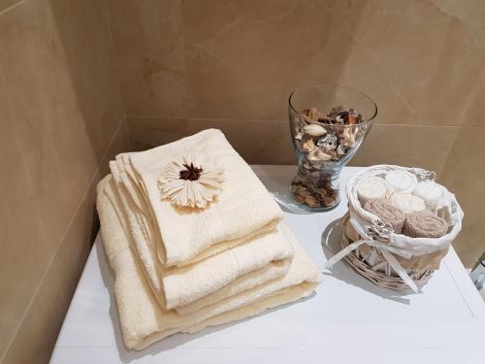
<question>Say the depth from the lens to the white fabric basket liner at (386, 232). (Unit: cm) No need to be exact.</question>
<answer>The camera is 87 centimeters from the white fabric basket liner at (386, 232).</answer>
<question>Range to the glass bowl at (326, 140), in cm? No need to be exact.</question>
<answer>The depth is 101 centimeters.</answer>
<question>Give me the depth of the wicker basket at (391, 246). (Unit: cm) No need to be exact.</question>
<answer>Somewhere near 88 centimeters.</answer>
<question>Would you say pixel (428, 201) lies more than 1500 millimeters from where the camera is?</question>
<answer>no</answer>
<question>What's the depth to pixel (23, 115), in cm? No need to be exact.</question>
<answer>79 centimeters or so.</answer>
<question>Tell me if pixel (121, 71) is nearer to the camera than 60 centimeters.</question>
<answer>no</answer>
